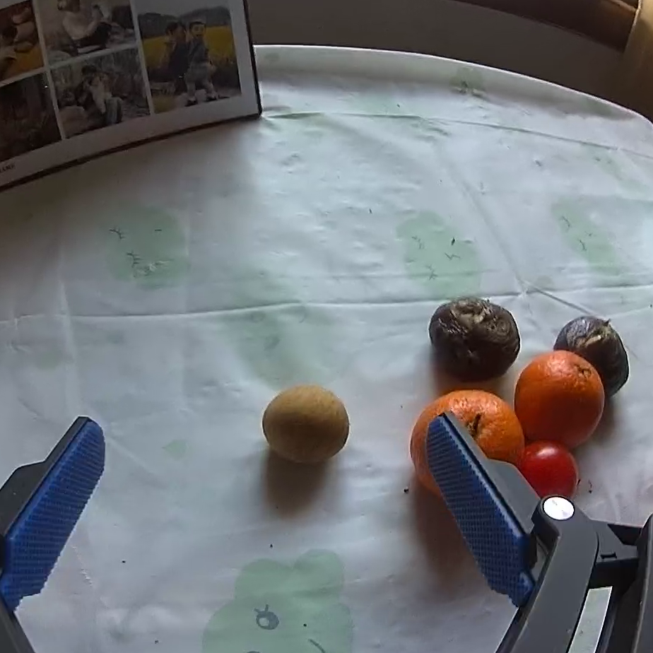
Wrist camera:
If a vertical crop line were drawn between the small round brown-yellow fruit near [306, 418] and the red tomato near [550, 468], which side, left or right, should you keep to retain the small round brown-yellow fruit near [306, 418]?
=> Left.
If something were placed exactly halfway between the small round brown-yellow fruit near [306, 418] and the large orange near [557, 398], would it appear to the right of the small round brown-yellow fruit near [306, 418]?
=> Yes.
